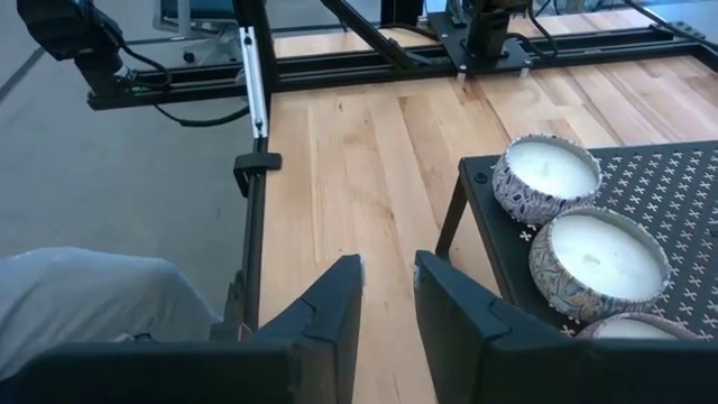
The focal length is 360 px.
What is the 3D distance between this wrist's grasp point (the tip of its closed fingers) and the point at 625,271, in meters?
0.151

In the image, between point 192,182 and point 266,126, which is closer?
point 266,126

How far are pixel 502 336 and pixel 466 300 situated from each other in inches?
0.55

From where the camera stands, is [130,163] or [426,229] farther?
[130,163]

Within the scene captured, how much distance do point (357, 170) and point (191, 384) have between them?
0.441 m

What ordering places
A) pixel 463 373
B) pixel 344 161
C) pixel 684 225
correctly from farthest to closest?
pixel 344 161 → pixel 684 225 → pixel 463 373

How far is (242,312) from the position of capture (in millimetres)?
332

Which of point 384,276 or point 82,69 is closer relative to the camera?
point 384,276

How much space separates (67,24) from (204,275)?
85.3 cm

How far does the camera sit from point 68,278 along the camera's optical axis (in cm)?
57.8

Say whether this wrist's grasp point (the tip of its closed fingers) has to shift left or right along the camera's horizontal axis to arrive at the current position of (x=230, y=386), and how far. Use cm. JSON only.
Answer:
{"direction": "left", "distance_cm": 2.3}

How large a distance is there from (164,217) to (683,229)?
4.757ft

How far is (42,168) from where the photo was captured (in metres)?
1.546

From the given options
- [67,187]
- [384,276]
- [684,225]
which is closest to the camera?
[684,225]

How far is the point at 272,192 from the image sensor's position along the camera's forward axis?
45.2 centimetres

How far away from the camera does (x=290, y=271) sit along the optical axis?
38.0cm

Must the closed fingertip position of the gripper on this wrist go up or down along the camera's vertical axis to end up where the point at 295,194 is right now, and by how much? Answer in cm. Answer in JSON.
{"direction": "up", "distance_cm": 3.1}

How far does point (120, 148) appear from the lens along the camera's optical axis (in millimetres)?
1606

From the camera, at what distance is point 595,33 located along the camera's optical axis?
658 millimetres

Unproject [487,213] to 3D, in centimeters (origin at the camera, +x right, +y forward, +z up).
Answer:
(9.0, 25.1, -0.6)

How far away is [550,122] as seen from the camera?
0.522m

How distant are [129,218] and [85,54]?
98.2cm

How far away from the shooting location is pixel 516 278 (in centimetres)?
21.9

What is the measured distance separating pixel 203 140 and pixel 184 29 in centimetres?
52.2

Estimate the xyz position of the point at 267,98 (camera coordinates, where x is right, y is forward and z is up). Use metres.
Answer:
(-0.139, 0.570, 0.167)

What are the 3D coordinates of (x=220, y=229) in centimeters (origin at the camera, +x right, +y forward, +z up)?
(-48.7, 130.1, -8.8)

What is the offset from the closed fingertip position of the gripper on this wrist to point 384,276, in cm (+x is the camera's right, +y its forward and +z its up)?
(1.8, 26.5, -5.5)
